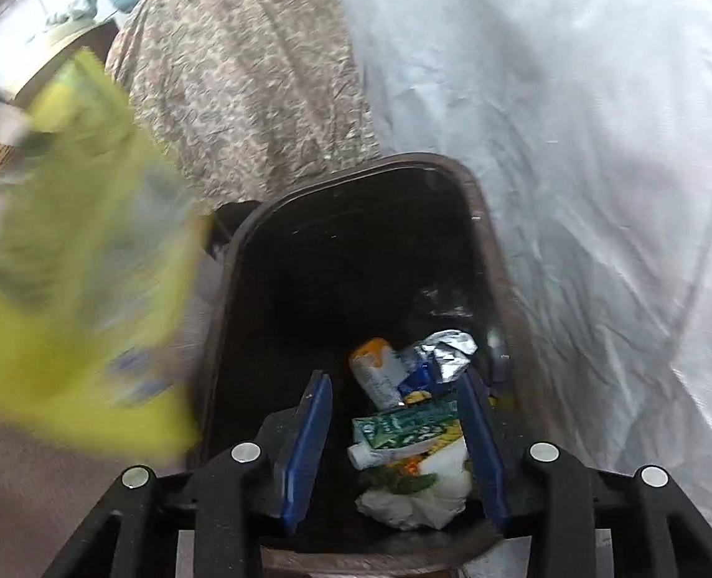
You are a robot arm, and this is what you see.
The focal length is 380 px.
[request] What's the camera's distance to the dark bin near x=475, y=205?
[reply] It's 0.247 metres away.
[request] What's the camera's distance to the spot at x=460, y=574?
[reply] It's 0.536 metres away.
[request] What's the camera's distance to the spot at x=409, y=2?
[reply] It's 0.299 metres away.
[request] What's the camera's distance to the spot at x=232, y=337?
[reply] It's 0.281 metres away.
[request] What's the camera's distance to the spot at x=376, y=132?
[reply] It's 0.669 metres away.
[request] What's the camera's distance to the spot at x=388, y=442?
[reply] It's 0.370 metres away.
